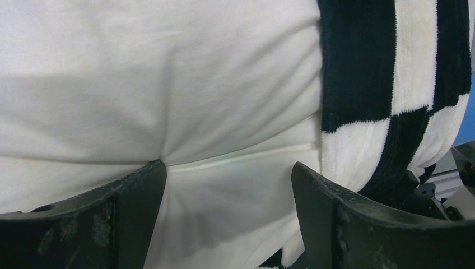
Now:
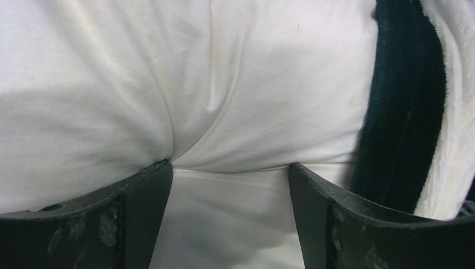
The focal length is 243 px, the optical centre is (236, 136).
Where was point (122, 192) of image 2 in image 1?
on the gripper
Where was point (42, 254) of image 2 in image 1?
on the gripper
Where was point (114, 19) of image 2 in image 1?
out of view
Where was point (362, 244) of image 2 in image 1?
on the gripper
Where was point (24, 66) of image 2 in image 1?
out of view
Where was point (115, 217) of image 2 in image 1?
on the gripper
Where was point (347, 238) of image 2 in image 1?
on the gripper
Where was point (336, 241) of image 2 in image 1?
on the gripper
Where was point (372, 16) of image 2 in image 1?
out of view
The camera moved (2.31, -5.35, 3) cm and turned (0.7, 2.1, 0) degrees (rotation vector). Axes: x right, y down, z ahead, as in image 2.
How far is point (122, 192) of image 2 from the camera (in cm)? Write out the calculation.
Match in image 1: it moves with the camera, so can't triangulate
Depth ≈ 9.1 cm
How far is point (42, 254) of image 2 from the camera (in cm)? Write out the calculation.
Match in image 1: it moves with the camera, so can't triangulate
Depth ≈ 5.6 cm
